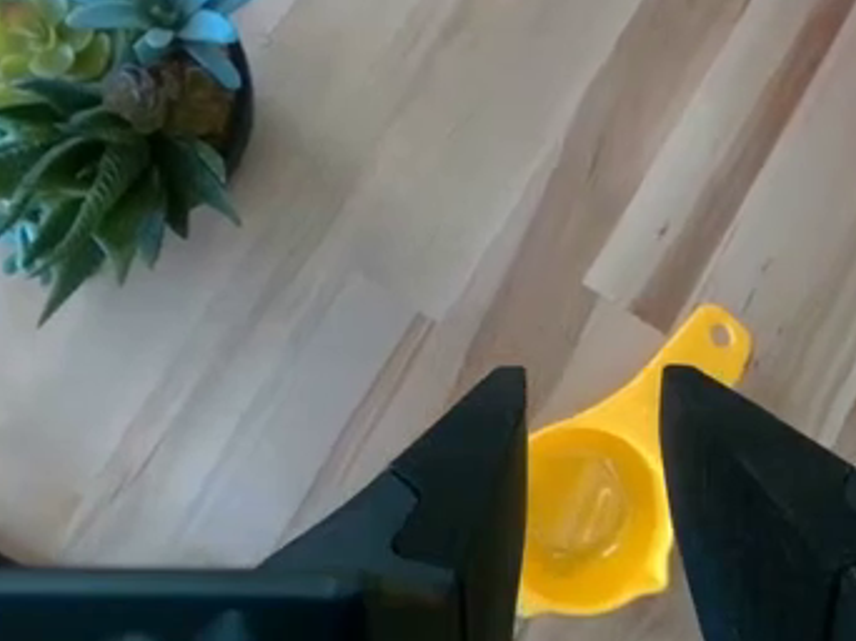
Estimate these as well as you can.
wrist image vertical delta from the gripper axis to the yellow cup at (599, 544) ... Down 16.4 cm
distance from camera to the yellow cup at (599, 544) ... 33.1 cm
